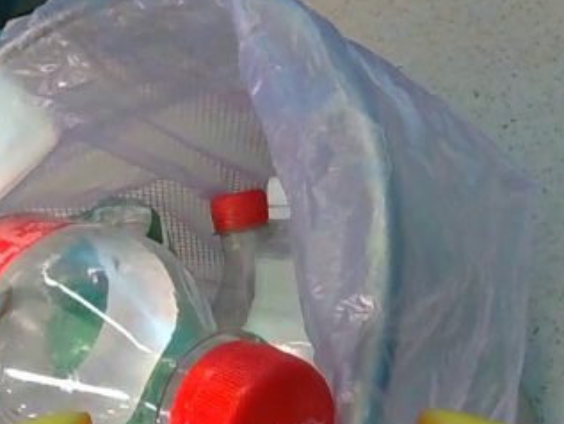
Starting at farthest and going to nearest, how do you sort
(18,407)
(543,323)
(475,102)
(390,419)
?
(475,102), (543,323), (18,407), (390,419)

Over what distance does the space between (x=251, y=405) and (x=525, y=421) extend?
30.7cm

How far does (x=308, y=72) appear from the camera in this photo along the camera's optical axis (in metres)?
0.176

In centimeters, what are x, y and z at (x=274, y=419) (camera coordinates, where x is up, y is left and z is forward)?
(-3.6, 0.1, 12.3)

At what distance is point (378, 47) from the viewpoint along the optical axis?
1.851 ft

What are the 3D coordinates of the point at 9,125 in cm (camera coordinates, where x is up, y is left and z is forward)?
(2.3, 7.4, 18.4)

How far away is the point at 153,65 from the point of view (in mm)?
273

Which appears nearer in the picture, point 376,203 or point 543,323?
point 376,203

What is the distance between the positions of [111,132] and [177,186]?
40mm

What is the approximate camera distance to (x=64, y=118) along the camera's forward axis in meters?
0.284

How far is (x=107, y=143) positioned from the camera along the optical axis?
296 mm

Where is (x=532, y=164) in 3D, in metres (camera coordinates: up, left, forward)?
(0.030, -0.160, 0.453)

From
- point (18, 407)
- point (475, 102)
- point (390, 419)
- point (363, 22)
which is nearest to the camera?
point (390, 419)

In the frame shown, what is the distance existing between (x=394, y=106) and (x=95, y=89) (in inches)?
5.98

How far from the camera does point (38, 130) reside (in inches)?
7.48

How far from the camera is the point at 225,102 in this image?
0.289 m

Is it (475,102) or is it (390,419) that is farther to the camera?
(475,102)

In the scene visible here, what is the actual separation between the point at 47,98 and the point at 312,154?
0.157m

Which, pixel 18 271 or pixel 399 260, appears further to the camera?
pixel 18 271

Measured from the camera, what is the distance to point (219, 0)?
23.8 centimetres

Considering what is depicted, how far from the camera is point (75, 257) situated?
17.4cm

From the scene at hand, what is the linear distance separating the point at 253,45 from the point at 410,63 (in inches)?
14.53

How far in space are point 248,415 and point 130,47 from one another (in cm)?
18.6
